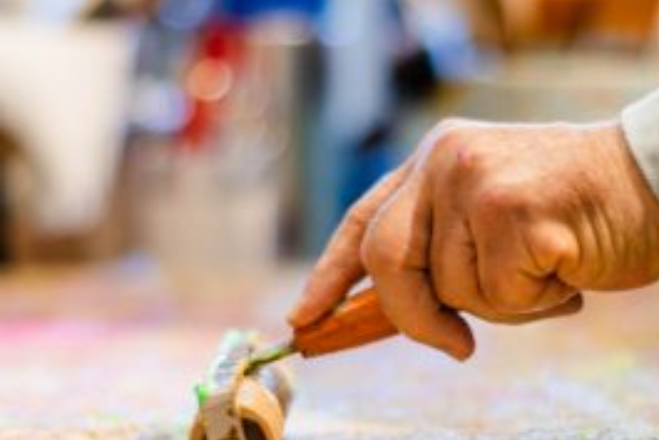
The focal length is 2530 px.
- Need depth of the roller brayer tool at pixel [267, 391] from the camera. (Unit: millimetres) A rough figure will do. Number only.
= 845
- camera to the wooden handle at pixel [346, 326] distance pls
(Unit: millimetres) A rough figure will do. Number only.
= 884
